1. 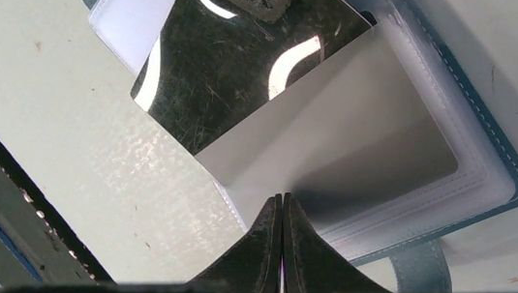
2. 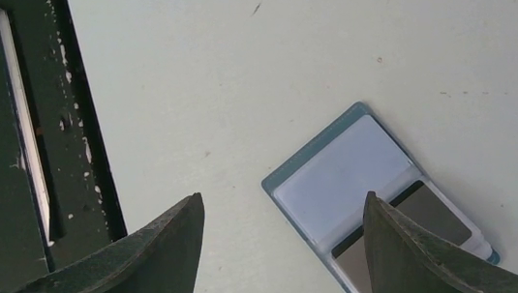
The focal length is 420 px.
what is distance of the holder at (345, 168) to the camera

12.4 inches

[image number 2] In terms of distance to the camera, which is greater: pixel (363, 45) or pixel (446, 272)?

pixel (363, 45)

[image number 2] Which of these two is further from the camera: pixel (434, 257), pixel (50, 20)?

pixel (50, 20)

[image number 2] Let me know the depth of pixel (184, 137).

14.3 inches

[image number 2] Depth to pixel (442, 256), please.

3.4 inches

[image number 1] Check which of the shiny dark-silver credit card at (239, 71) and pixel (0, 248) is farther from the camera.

pixel (0, 248)

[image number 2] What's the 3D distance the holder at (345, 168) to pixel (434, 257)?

9.0 inches

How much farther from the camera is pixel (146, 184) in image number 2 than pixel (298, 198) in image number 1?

8.4 inches

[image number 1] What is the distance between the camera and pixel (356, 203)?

5.4 inches

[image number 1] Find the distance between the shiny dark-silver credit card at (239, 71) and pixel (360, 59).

1.6 inches

